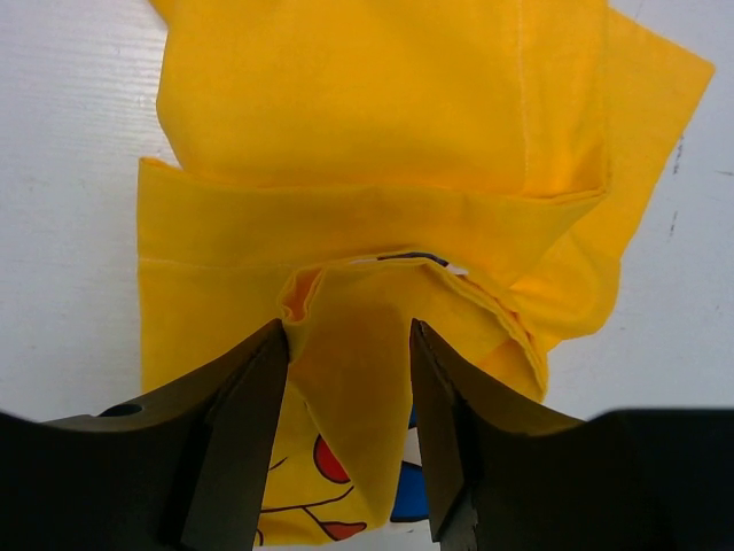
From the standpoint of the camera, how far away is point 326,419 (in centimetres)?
15.6

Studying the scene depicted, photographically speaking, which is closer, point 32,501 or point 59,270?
point 32,501

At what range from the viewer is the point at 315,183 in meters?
0.166

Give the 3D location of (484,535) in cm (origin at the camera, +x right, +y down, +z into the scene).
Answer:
(1.8, 3.9, 6.9)

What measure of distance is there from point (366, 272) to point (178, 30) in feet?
0.327

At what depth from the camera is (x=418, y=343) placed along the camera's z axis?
0.427ft

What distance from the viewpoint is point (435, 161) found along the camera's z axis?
0.577 feet

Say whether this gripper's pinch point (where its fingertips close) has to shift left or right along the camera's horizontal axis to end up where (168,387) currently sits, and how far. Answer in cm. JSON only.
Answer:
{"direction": "left", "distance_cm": 3.4}

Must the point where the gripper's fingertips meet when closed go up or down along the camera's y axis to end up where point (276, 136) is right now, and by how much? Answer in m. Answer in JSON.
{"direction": "up", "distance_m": 0.067}

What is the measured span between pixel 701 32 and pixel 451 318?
0.187m

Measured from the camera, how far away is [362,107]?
6.20 inches

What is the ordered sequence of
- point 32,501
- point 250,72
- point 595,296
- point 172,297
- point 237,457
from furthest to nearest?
point 595,296, point 172,297, point 250,72, point 237,457, point 32,501

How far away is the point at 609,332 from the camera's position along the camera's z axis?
9.76 inches

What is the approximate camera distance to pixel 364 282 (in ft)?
0.525

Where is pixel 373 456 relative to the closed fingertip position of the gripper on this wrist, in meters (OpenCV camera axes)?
(0.008, 0.044, 0.006)

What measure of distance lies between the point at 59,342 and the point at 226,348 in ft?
0.242

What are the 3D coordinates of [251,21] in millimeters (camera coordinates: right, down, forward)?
(-36, -81, 139)

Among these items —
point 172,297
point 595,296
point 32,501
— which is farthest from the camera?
point 595,296

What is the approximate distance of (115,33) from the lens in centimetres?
16.9

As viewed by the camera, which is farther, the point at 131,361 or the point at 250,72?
the point at 131,361

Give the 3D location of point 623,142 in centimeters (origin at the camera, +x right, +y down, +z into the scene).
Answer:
(12.5, -6.8, 21.7)

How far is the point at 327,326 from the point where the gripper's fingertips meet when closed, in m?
0.010

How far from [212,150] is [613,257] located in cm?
19.9

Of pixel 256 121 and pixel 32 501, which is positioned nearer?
pixel 32 501

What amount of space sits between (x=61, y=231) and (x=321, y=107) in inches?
4.75

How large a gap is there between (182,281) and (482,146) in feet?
0.437

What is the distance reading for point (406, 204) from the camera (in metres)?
0.178
